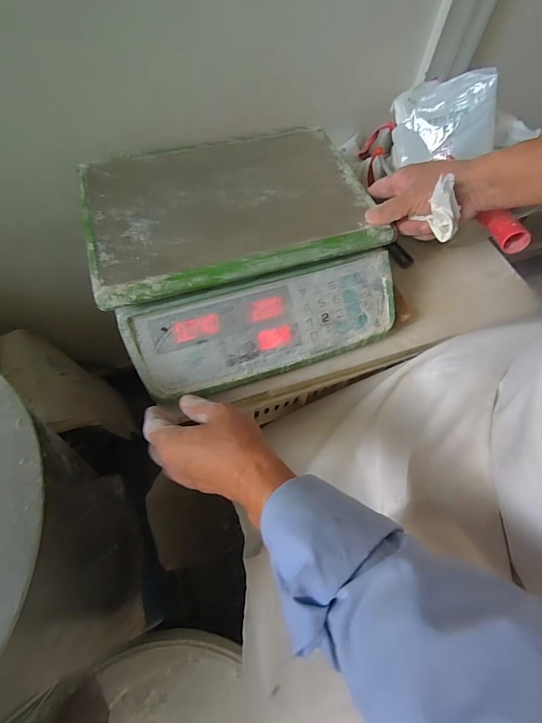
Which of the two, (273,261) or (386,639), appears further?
(273,261)

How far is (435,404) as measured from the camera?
15.23 inches

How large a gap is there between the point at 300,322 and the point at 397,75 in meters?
0.44

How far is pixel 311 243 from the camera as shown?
0.39 metres

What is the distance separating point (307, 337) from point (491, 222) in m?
0.25

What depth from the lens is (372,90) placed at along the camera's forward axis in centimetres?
55.5

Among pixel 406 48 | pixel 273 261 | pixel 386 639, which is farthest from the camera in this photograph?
pixel 406 48

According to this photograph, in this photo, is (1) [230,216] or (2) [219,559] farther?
(2) [219,559]

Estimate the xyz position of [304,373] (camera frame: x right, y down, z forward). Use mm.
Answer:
(42, 15, 442)

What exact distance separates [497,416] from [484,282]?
295mm

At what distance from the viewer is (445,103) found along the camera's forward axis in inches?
17.96

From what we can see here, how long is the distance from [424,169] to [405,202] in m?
0.04

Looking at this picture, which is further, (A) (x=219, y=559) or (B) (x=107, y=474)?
(A) (x=219, y=559)

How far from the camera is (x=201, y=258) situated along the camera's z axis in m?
0.37

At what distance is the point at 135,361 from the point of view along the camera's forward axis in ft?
1.23

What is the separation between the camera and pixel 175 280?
0.36 m

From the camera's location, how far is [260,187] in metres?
0.43

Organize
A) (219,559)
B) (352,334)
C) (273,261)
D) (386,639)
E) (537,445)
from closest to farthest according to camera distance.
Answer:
1. (386,639)
2. (537,445)
3. (273,261)
4. (352,334)
5. (219,559)

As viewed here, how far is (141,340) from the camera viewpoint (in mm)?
376

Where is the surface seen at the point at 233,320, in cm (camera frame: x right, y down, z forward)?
(-4.2, -4.6, 39.7)

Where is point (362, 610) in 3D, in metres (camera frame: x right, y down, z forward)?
(0.047, 0.126, 0.182)

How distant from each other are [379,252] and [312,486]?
0.992ft

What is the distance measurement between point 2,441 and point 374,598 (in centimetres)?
26.1
